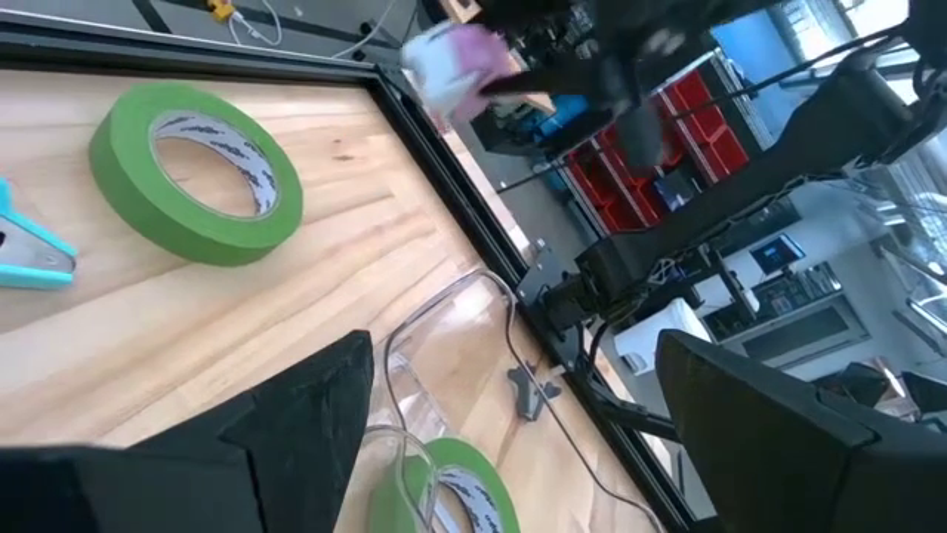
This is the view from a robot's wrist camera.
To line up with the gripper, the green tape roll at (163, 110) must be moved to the right in this image.
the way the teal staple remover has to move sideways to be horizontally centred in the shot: right.
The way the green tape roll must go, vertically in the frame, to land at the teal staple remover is down.
